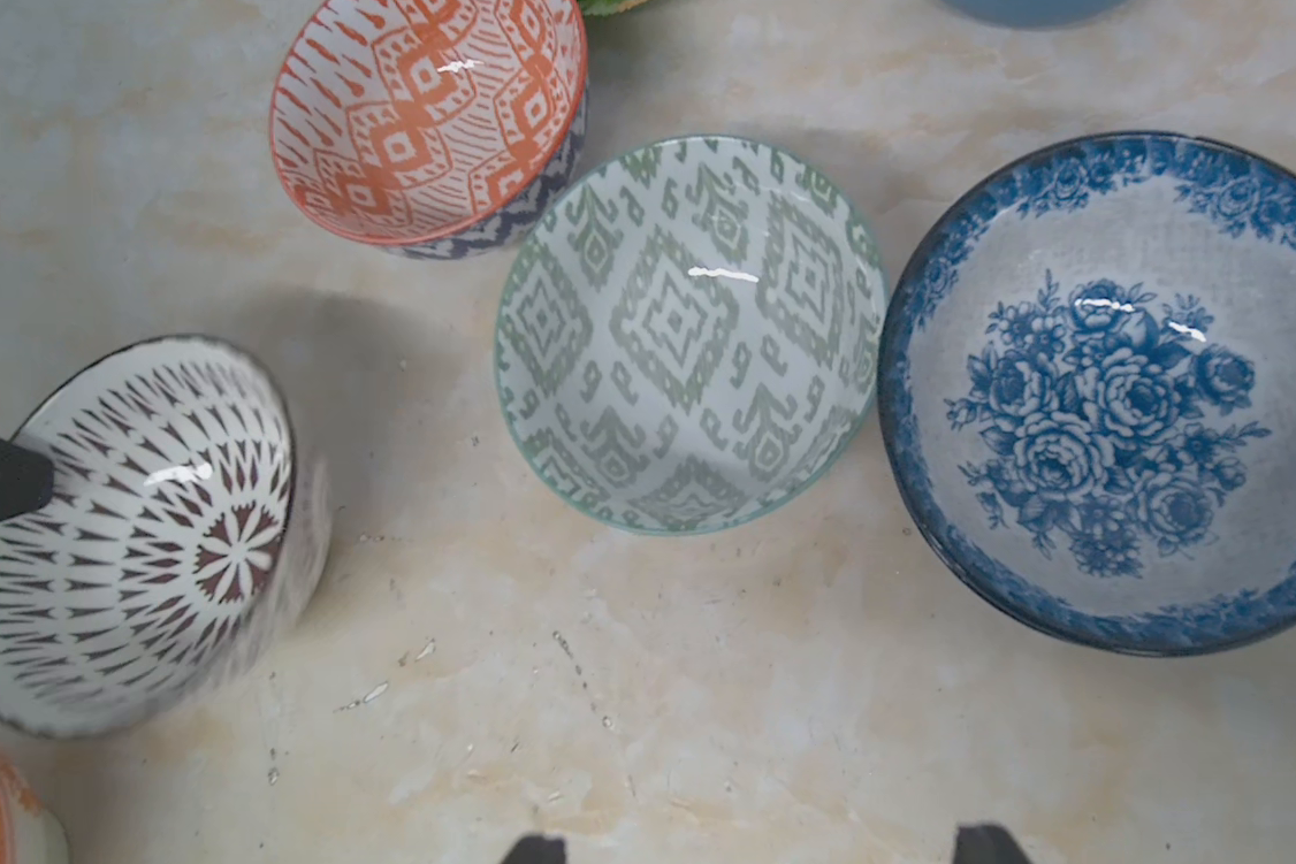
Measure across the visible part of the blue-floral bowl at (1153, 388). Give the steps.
Physical size ≈ 11.5 cm
Edge pixels: (1152, 132), (1152, 654)
Apparent size = 654 − 132 = 522 px
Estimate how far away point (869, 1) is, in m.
0.31
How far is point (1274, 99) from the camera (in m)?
0.27
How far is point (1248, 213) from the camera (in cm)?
18.9
